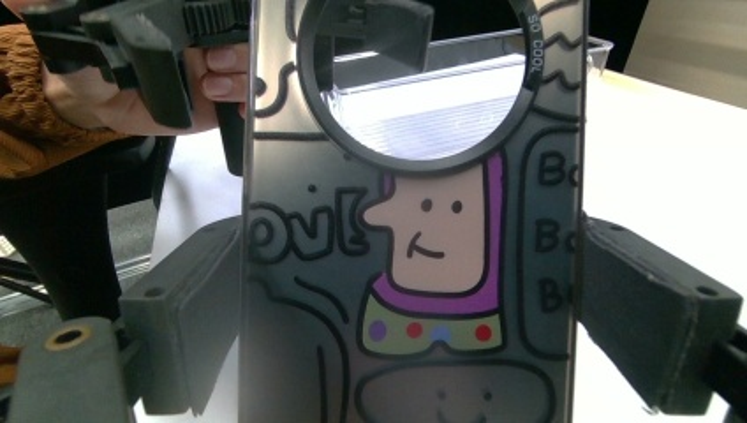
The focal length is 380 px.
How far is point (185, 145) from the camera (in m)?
0.426
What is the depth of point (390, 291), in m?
0.079
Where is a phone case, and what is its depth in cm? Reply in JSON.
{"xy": [413, 163], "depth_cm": 7.7}
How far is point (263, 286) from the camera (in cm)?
8.0
